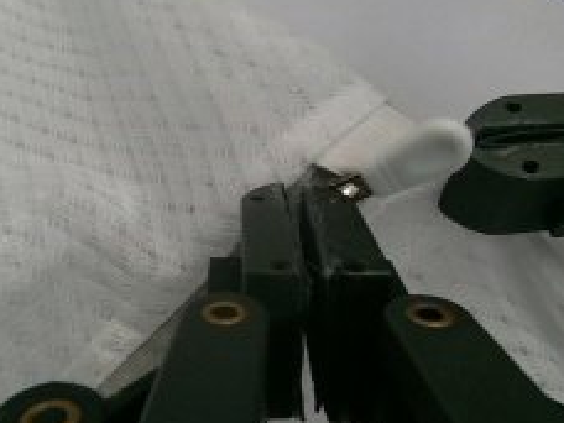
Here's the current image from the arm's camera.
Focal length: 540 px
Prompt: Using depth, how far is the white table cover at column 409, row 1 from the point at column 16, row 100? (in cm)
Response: 19.5

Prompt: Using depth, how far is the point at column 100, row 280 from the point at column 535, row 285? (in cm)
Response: 13.8

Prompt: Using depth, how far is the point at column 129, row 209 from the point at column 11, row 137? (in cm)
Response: 3.4

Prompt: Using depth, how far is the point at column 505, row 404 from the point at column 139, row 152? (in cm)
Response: 10.9

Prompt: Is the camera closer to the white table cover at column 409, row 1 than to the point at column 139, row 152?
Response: No

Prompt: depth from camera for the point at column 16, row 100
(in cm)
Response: 13.3

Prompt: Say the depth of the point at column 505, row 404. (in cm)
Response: 5.5

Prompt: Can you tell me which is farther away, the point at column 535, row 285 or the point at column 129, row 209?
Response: point at column 535, row 285

